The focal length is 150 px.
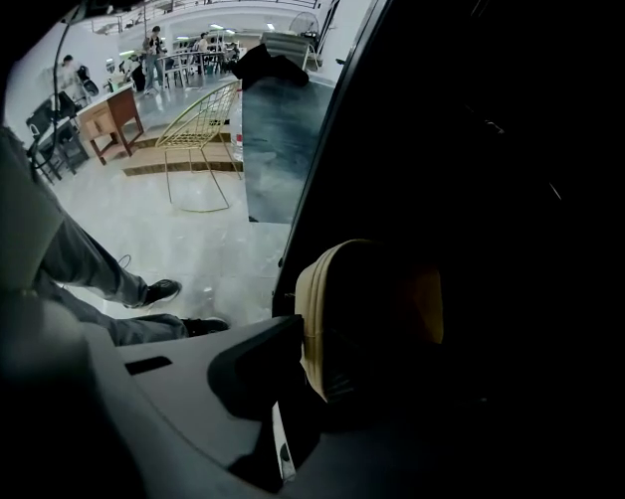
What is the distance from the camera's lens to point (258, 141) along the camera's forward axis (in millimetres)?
483

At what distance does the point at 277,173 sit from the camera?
0.633 metres

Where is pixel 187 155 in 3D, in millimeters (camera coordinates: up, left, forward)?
(795, 1060, 921)

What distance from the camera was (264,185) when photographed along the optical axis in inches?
27.00

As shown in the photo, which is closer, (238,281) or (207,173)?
(238,281)

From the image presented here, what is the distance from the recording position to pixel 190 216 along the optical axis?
0.828 metres

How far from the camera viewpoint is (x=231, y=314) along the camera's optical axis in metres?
0.681

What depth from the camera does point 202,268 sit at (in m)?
0.729

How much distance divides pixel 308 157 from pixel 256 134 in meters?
0.229

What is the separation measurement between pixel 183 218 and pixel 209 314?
65.6cm

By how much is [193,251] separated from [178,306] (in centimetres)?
32.0

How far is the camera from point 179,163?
34.86 inches

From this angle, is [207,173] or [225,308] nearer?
[225,308]

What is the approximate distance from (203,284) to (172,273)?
21.0cm

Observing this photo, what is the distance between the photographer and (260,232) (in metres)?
0.921

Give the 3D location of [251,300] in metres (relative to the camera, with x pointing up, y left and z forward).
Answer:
(-0.272, 0.322, 0.741)
